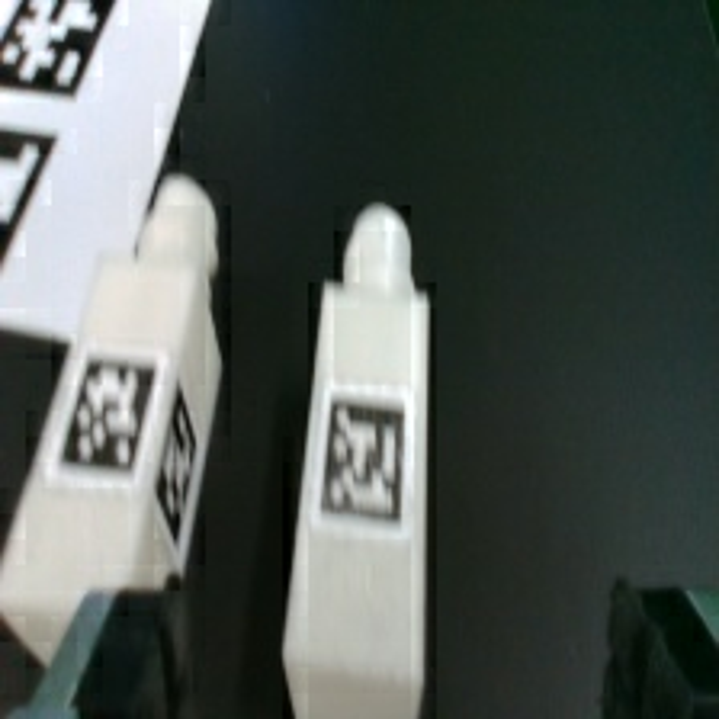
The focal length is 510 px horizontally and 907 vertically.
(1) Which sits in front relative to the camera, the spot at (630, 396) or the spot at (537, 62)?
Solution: spot at (630, 396)
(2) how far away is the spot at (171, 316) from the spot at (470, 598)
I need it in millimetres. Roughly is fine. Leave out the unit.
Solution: 94
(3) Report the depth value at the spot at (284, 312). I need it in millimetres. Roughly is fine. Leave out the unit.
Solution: 178
